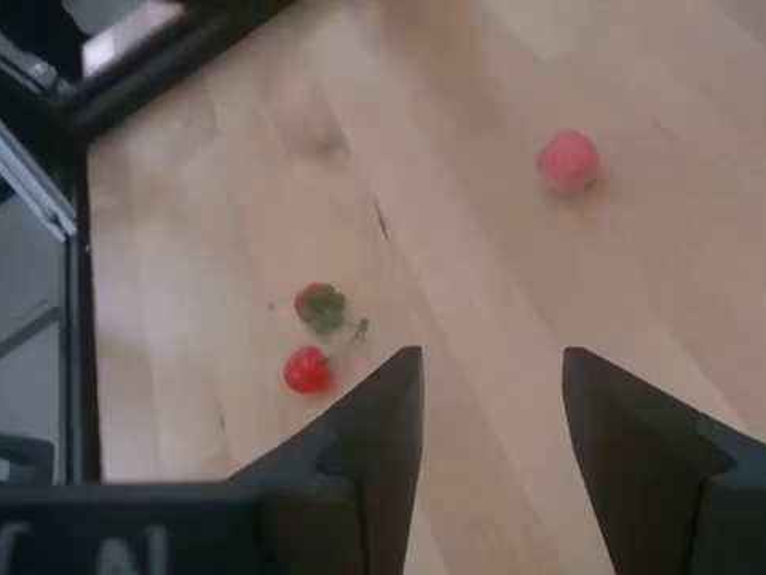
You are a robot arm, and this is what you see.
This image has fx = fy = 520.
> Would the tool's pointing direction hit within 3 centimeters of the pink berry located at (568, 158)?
nope
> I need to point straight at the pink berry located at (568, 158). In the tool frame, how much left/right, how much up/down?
Go 0.047 meters to the right and 0.025 meters up.
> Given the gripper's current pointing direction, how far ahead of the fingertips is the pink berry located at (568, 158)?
0.181 meters or so.
